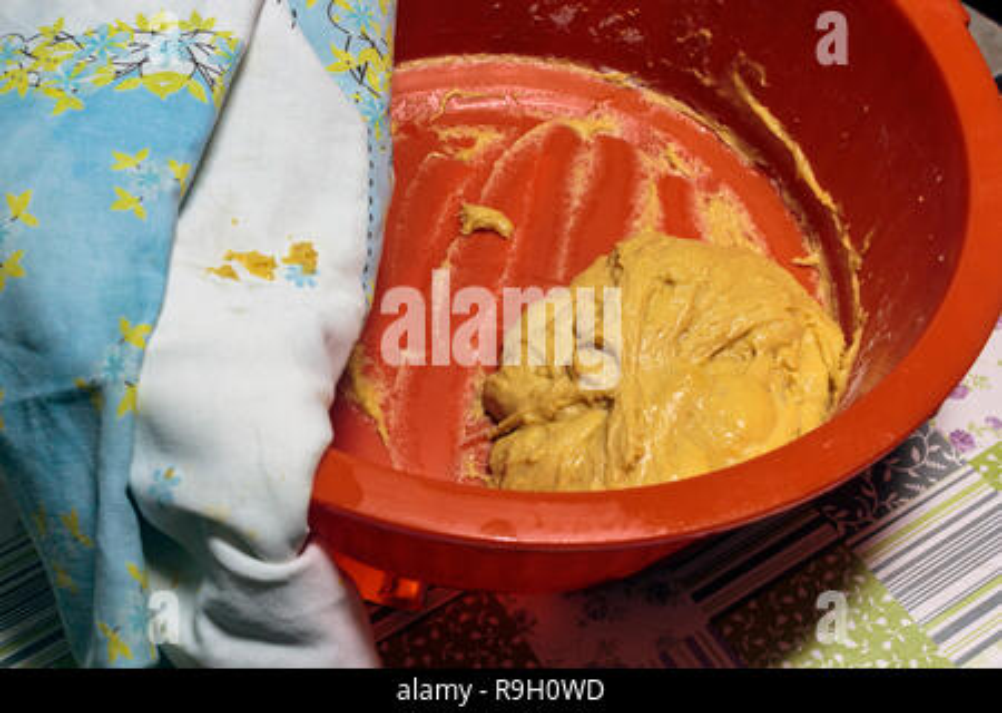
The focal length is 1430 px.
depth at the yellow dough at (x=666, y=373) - 81 centimeters
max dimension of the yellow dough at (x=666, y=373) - 20 centimeters
